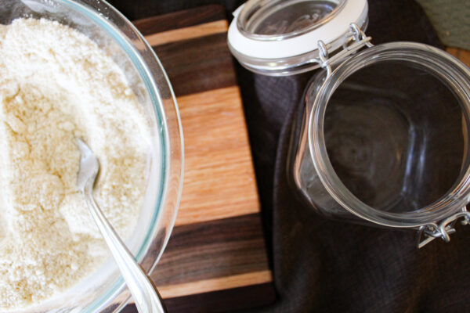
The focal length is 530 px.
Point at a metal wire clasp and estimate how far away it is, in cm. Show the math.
Pixel: (346, 48)
Endpoints: (319, 62), (365, 34)
Size in pixels = √((365 - 319)² + (62 - 34)²) = 54 px
Real size ≈ 3.3 cm
Distance = focal length × real size / size in pixels = 530 × 3.3 / 54 = 32.4 cm
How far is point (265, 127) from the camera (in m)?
0.414
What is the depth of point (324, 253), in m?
0.403
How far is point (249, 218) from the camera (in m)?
0.381
